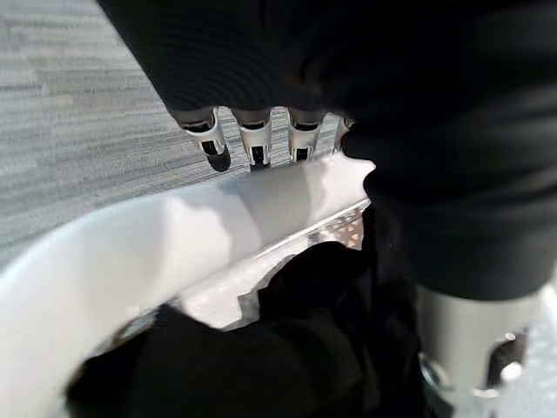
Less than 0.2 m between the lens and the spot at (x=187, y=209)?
yep
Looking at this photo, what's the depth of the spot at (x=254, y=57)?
around 6.6 cm
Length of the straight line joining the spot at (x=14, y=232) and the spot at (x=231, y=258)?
around 48.6 cm
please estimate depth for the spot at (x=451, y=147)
around 5.0 cm
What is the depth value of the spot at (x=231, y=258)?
around 11.0 cm
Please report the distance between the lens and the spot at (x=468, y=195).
around 5.2 cm
